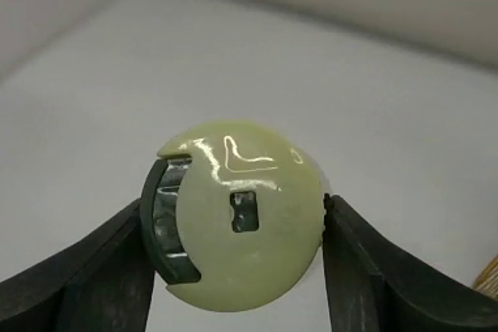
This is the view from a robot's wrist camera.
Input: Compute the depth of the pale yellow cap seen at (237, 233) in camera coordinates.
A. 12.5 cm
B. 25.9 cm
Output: A
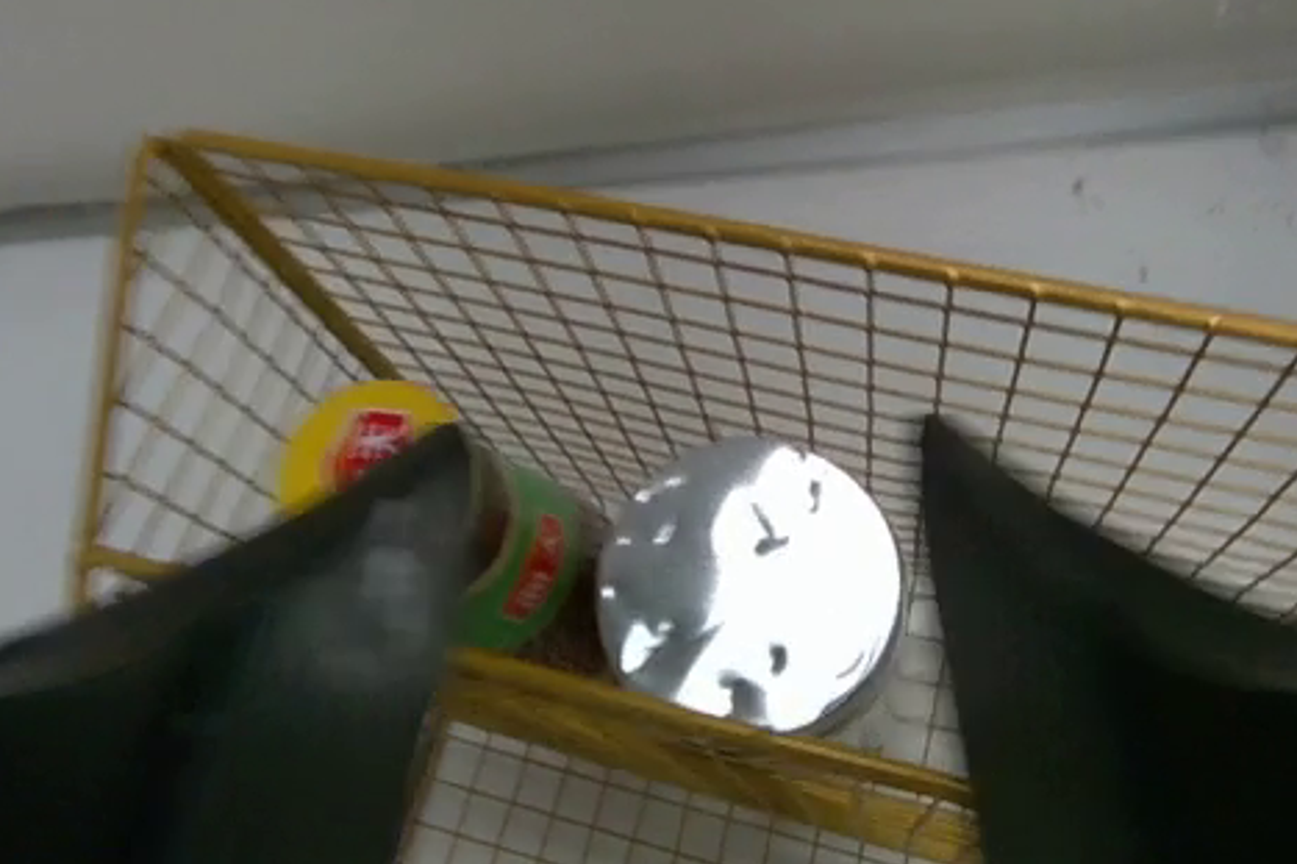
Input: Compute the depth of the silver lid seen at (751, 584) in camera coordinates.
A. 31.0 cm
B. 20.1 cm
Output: B
